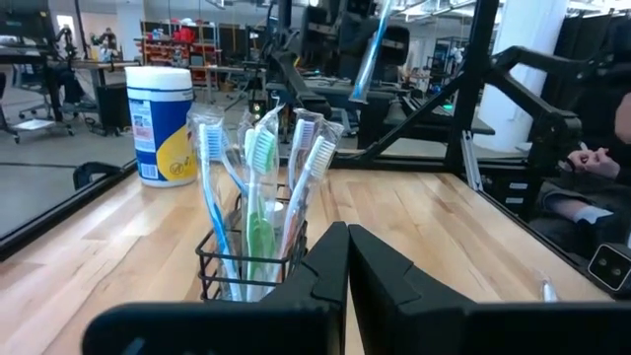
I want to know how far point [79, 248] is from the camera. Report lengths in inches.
15.8 in.
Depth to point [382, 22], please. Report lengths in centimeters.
46.9 cm.
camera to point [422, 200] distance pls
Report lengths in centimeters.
61.7 cm.
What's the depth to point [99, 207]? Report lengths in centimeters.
50.1 cm.
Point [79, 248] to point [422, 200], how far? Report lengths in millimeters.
551 mm.
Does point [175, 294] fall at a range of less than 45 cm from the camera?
Yes.
